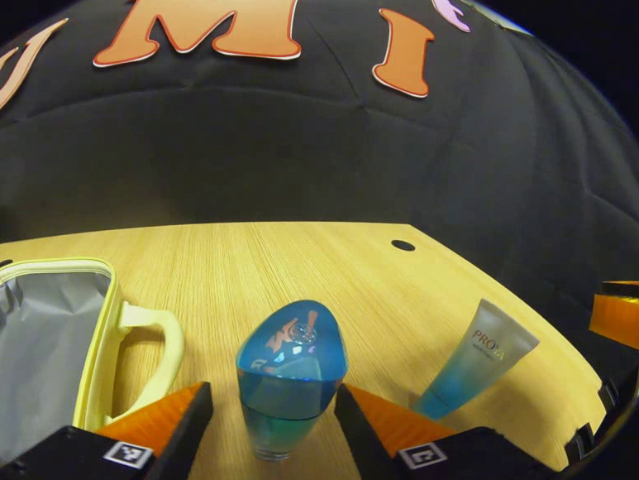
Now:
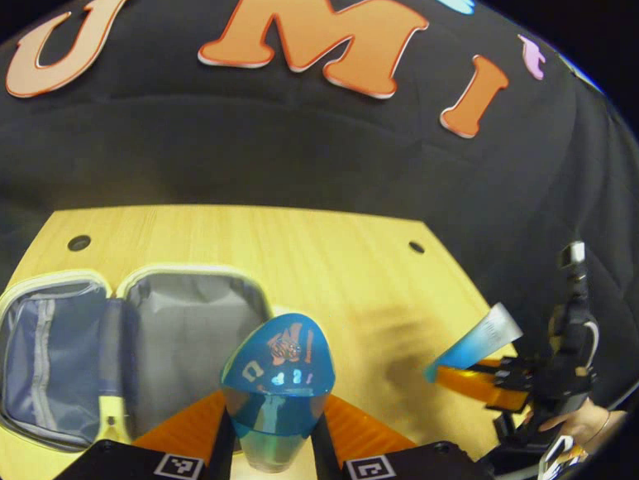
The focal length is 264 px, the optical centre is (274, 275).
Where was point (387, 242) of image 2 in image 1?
[362, 242]
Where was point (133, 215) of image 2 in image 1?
[59, 240]
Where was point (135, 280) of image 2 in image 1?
[2, 280]
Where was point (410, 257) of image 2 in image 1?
[396, 256]
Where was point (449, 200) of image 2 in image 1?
[432, 186]
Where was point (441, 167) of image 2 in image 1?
[405, 139]
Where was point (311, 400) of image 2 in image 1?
on the gripper
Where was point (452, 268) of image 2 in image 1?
[459, 263]
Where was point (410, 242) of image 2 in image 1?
[393, 241]
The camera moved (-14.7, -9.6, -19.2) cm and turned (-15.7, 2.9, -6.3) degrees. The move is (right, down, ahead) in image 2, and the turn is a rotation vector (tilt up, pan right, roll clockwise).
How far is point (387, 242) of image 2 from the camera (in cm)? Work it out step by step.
In image 1: (362, 242)
Lens distortion: too large to triangulate
Depth by eye ≈ 69.7 cm
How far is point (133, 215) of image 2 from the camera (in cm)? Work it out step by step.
In image 1: (59, 240)
Lens distortion: too large to triangulate
Depth by eye ≈ 57.6 cm
